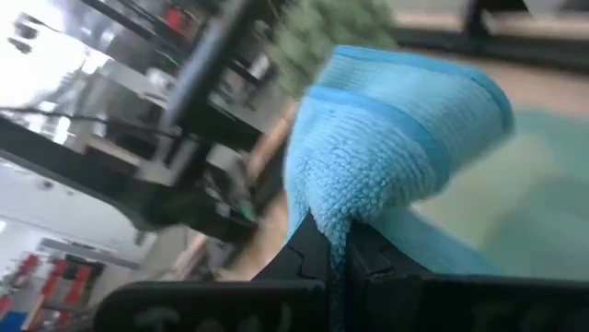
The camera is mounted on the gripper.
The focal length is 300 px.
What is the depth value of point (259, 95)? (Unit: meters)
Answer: 2.98
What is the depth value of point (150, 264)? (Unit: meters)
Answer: 3.44
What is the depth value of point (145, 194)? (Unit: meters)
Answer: 0.40
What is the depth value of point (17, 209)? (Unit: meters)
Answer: 3.18
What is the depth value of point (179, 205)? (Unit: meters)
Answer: 0.41
